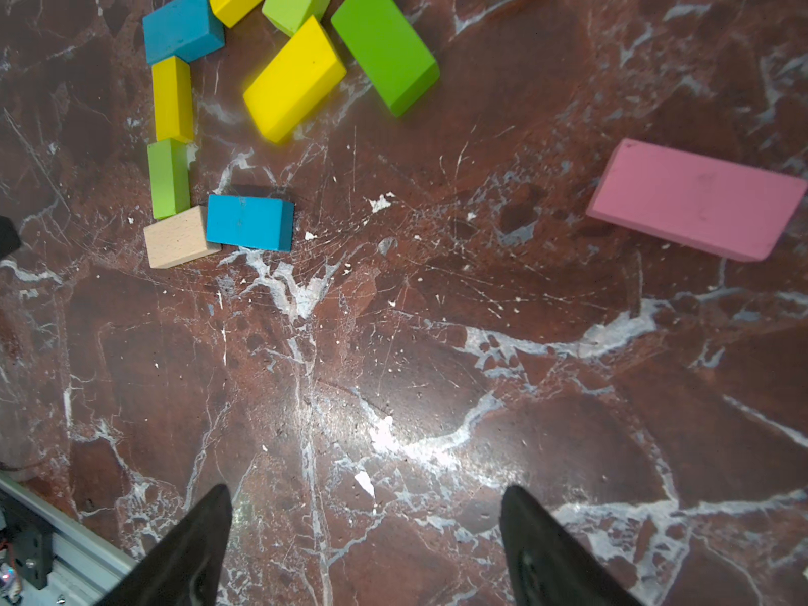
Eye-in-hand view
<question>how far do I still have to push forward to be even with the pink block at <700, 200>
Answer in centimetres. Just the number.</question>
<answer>7.4</answer>
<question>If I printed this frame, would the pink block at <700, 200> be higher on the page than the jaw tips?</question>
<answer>yes</answer>
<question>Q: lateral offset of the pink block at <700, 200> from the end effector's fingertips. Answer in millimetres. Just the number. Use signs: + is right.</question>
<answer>130</answer>
